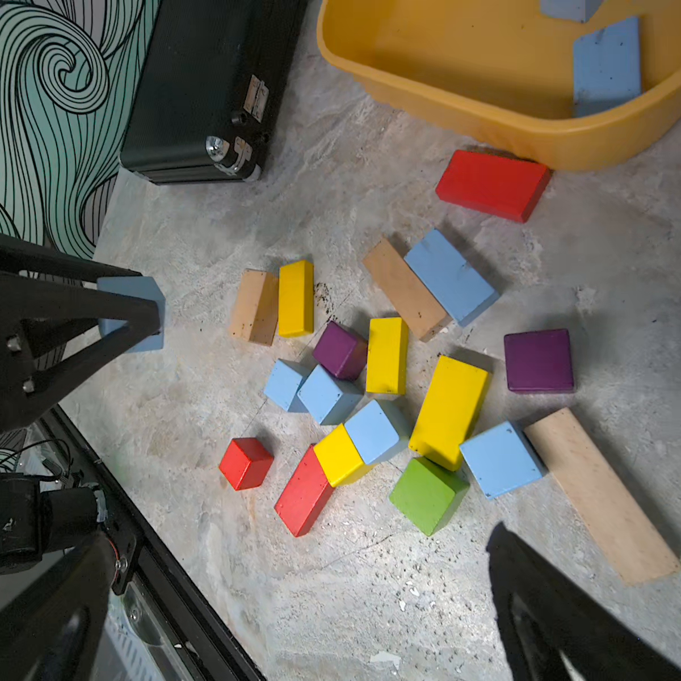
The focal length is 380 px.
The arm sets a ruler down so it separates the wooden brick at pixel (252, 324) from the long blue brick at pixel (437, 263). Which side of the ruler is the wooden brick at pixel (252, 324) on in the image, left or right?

left

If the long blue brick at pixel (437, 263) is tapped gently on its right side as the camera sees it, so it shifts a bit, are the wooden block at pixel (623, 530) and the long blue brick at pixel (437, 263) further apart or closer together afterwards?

further apart

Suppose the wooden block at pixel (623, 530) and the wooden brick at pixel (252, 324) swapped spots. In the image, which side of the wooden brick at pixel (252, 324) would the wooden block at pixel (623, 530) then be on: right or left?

left

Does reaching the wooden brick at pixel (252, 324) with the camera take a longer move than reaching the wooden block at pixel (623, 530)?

yes

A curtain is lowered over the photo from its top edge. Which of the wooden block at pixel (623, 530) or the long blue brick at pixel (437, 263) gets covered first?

the long blue brick

